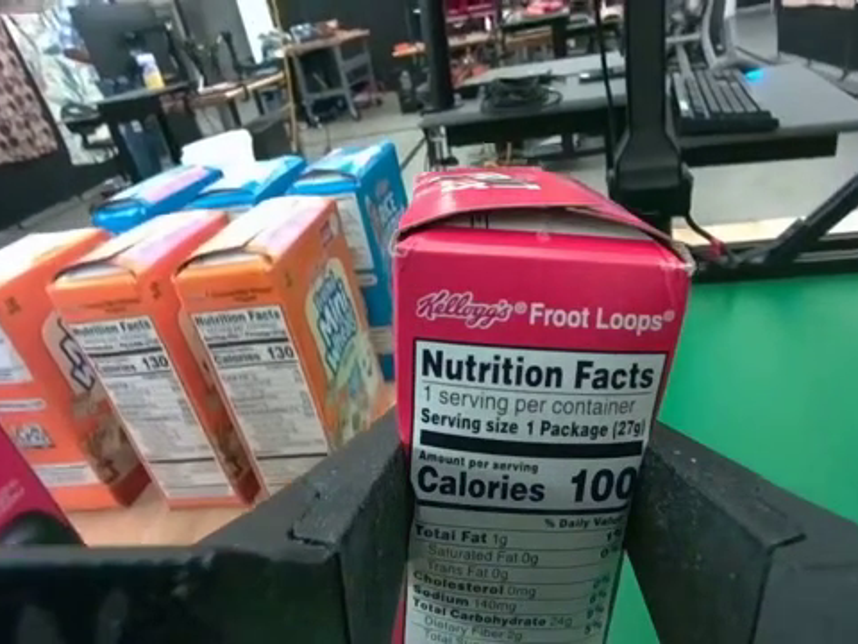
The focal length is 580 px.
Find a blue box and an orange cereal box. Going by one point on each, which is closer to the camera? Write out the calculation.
Blue box: at (354, 177), depth ≈ 28.7 cm
Orange cereal box: at (267, 287), depth ≈ 20.8 cm
Comparison: 20.8 < 28.7
Answer: orange cereal box
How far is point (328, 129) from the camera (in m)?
5.28
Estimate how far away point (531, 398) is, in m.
0.08
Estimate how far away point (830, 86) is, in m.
1.17
